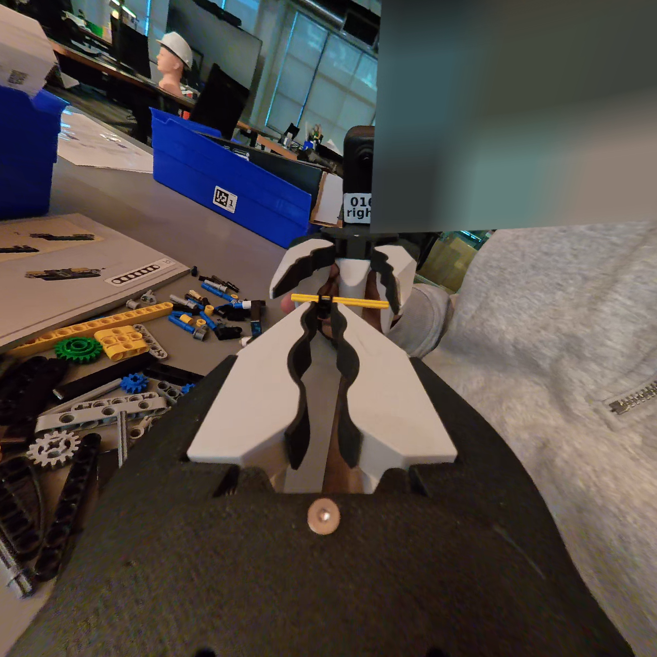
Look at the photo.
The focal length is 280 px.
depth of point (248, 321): 28.0 centimetres
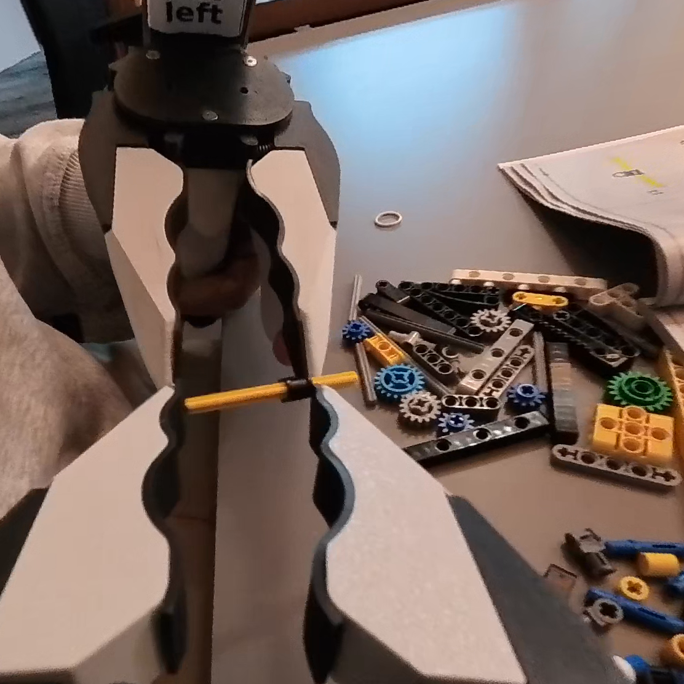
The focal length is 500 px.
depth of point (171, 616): 6.2 centimetres
